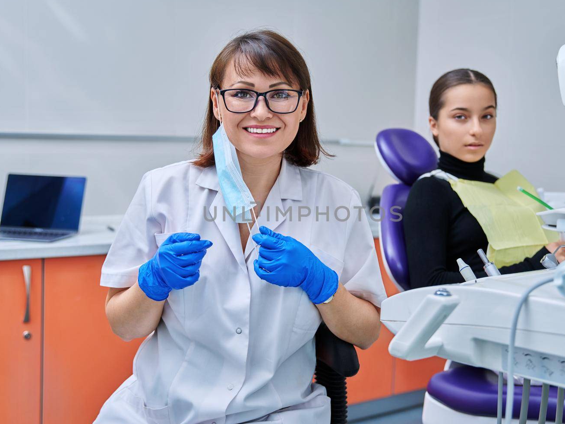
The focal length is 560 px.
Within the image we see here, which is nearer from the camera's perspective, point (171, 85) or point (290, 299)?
point (290, 299)

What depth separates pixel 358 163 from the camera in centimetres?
287

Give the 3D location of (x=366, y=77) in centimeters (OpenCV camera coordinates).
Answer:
(43, -69, 288)

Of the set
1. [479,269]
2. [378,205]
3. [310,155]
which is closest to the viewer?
[310,155]

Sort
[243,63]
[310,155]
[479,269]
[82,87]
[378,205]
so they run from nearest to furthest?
[243,63], [310,155], [479,269], [82,87], [378,205]

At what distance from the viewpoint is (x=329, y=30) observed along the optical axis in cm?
276

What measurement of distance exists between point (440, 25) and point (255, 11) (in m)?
1.03

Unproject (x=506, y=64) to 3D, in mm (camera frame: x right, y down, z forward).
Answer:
(1034, -679, 2542)

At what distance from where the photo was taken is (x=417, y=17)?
120 inches

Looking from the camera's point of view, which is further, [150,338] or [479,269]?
[479,269]

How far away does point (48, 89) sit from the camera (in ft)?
7.00

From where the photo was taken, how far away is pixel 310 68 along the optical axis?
2749 millimetres

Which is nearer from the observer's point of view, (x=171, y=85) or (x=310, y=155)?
(x=310, y=155)

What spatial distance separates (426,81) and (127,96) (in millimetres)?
1597

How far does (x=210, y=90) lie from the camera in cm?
126

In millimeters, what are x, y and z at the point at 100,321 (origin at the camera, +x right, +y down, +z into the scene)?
(-594, 356, 1846)

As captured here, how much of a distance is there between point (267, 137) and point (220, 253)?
0.26 meters

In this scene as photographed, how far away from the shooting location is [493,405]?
134cm

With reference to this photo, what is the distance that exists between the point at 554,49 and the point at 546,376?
2008 mm

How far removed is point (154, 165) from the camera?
7.73 feet

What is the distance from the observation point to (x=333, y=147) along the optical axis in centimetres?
280

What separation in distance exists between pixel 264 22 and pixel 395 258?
4.57ft

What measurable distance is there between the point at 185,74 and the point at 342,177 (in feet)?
3.06
